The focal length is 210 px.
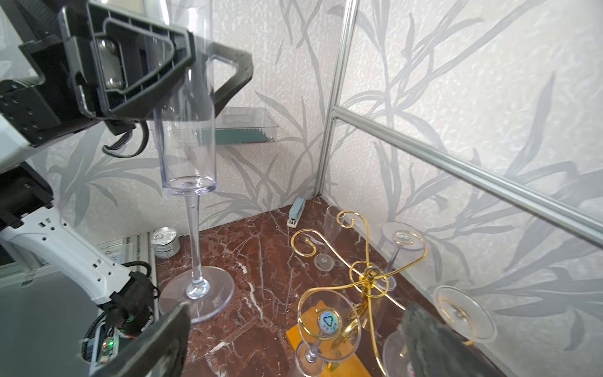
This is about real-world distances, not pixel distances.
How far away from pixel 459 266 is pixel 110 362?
0.774m

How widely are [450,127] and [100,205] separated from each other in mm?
1032

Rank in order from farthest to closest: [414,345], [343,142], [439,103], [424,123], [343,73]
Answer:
1. [343,142]
2. [343,73]
3. [424,123]
4. [439,103]
5. [414,345]

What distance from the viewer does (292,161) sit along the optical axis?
940 mm

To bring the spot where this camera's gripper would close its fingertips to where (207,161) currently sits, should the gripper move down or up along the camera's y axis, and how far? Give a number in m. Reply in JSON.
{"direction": "up", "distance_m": 0.073}

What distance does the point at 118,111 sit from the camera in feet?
0.484

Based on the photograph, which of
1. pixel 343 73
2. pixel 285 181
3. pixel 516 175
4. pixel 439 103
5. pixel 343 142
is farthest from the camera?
pixel 285 181

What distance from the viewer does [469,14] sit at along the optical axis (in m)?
0.482

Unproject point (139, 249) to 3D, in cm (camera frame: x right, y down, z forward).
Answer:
(-50.9, 18.4, 70.1)

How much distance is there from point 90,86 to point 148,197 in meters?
0.661

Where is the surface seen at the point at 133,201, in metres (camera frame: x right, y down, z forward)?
(-0.521, 0.034, 0.691)

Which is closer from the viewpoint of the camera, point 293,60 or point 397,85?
point 397,85

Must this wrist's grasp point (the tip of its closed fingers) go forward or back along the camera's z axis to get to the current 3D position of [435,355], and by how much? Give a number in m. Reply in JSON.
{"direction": "back", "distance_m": 0.022}

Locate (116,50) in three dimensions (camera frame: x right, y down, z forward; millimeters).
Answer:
(-121, -90, 145)

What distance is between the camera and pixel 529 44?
1.368ft

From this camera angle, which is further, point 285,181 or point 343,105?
point 285,181

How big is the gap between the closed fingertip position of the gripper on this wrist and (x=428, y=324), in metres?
0.053

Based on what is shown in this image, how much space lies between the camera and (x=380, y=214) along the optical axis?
0.809 meters

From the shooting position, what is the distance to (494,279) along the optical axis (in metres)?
0.540

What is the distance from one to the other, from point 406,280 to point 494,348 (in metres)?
0.243

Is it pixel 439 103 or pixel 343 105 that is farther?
pixel 343 105

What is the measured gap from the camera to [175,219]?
795mm

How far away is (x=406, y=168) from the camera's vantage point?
0.685 meters

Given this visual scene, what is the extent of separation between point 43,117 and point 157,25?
0.185 meters

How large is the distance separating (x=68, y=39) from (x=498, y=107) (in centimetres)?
69.8

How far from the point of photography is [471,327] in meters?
0.263

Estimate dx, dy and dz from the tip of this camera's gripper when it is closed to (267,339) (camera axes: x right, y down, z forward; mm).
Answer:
(-65, 298, 433)
